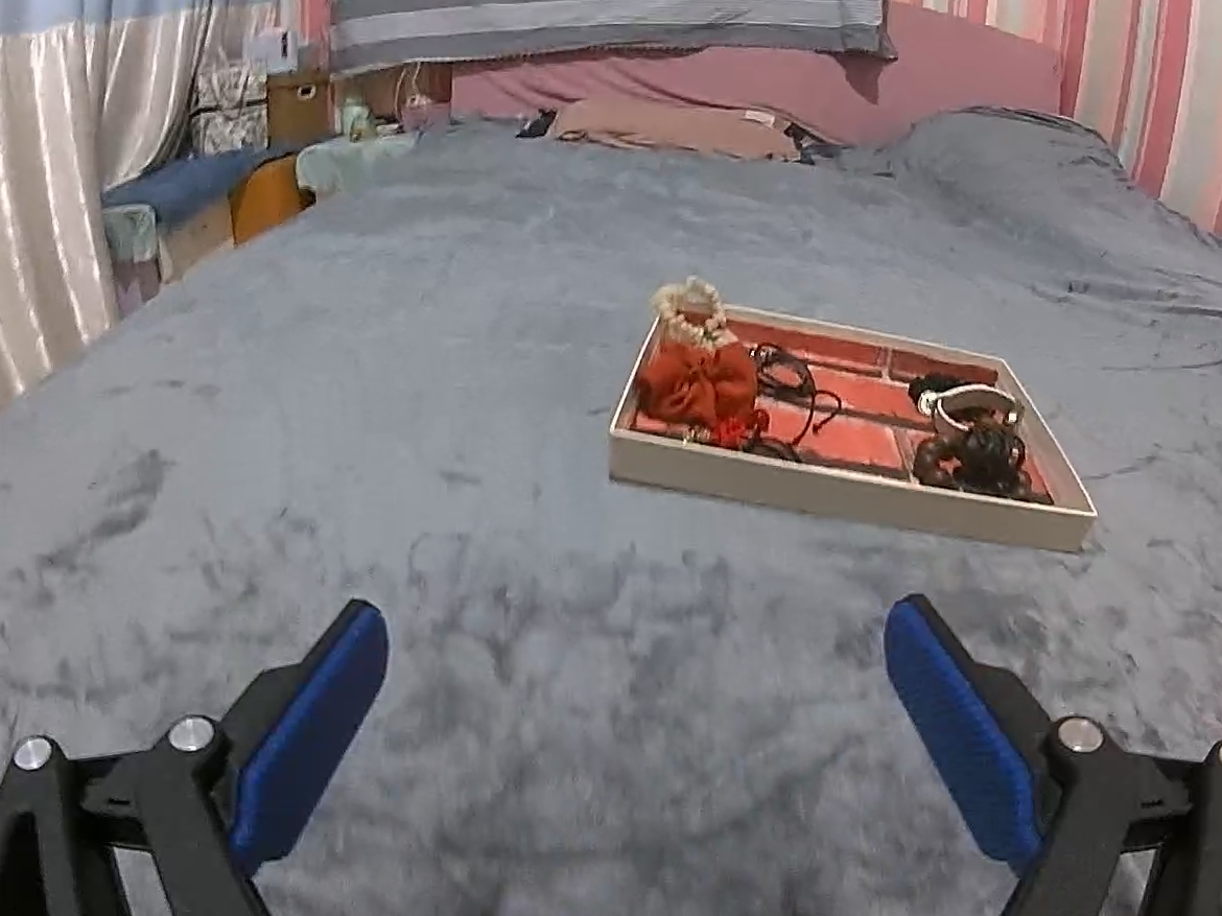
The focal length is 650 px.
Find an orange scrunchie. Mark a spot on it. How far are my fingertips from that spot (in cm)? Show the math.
Where the fingertips would meet: pixel (630, 583), depth ~ 13.1 cm
Orange scrunchie: pixel (703, 388), depth ~ 44.5 cm
Forward = object depth - fingertip depth = 44.5 - 13.1 = 31.4 cm
Right of the fingertips ~ 5.0 cm
Down from the fingertips ~ -5.4 cm
Distance = sqrt(forward**2 + right**2 + down**2) = sqrt(31.4**2 + 5.0**2 + (-5.4)**2) = 32.3 cm
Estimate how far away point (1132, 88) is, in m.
1.256
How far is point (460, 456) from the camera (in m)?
0.406
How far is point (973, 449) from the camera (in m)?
0.409
